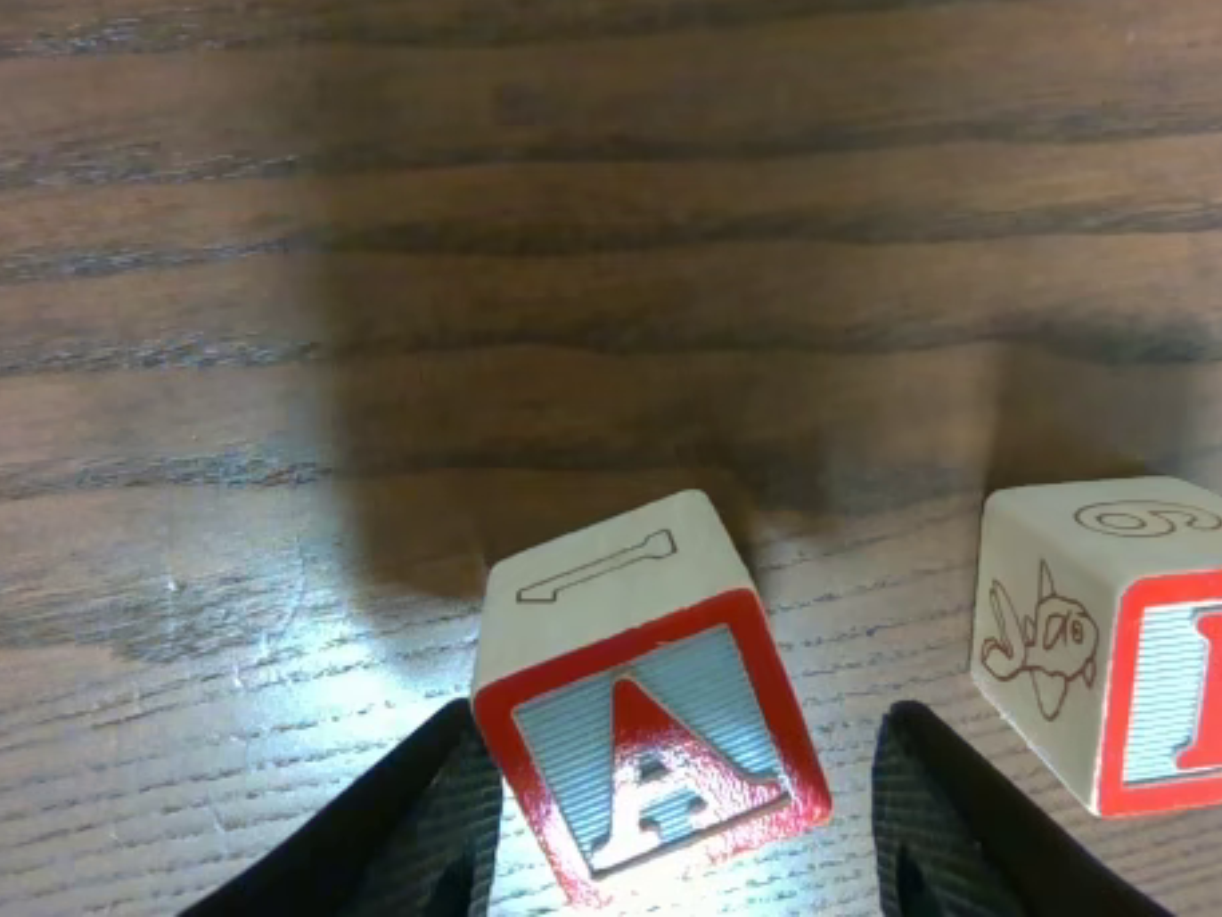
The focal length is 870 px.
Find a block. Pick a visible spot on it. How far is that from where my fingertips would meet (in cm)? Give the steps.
Where the fingertips would meet: pixel (671, 744), depth ≈ 9.5 cm
Block: pixel (1164, 621), depth ≈ 9.2 cm
Ahead = object depth - fingertip depth = 9.2 - 9.5 = -0.3 cm
Right of the fingertips ≈ 5.2 cm
Down from the fingertips ≈ -1.4 cm
Distance = √(ahead² + right² + down²) = √((-0.3)² + 5.2² + (-1.4)²) = 5.4 cm
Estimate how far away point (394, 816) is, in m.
0.066
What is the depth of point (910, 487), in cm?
11.7
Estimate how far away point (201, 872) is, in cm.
11.6
